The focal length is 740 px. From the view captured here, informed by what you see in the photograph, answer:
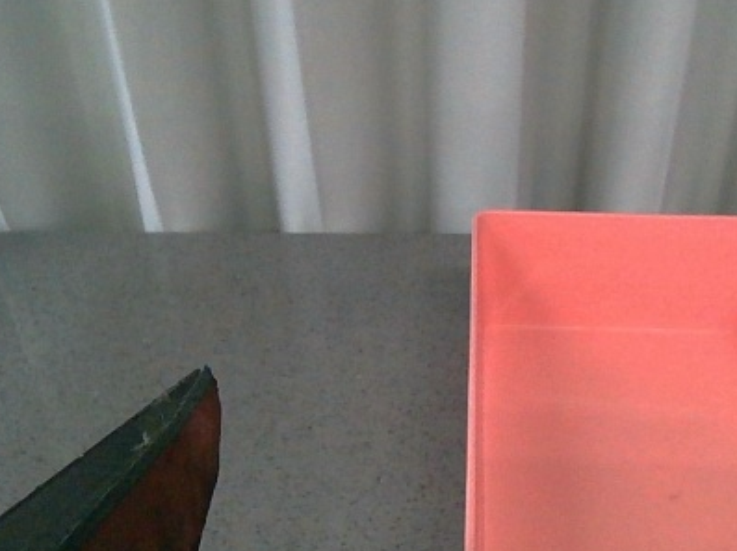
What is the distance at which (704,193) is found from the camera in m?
0.71

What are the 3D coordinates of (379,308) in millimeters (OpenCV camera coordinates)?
(11, 28, 644)

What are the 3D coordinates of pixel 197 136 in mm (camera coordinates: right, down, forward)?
(-165, -137, 736)

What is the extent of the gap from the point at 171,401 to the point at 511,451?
0.42 metres

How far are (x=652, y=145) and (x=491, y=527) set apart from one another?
387 millimetres

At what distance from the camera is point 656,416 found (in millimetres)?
504

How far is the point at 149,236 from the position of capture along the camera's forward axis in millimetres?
765

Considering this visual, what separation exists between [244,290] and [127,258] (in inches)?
5.28

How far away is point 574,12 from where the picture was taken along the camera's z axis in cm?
62.9

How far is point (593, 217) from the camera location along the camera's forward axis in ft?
1.78

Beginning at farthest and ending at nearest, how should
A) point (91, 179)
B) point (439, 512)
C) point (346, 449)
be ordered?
1. point (91, 179)
2. point (346, 449)
3. point (439, 512)

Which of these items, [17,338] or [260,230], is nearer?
[17,338]

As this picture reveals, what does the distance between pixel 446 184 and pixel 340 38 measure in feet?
0.58

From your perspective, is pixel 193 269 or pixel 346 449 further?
pixel 193 269

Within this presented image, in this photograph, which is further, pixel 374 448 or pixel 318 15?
pixel 318 15

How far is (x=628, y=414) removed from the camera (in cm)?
50.7

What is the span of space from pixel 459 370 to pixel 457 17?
304 millimetres

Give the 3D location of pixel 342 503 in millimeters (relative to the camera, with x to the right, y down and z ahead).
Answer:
(-15, 140, 469)

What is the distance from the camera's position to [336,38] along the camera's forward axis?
2.130 feet

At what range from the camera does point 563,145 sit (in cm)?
70.1

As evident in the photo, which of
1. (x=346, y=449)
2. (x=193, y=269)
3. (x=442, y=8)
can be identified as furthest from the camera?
(x=193, y=269)

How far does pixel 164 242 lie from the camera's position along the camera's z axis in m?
0.76

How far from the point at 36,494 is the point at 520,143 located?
644 millimetres
